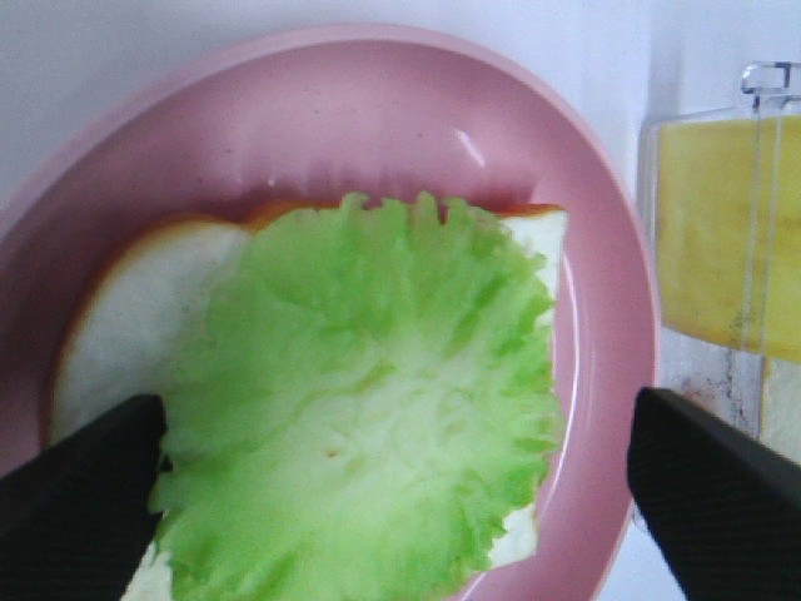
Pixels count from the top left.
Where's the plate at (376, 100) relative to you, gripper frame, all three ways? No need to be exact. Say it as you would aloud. zero inches to the left, then two inches up, then two inches forward
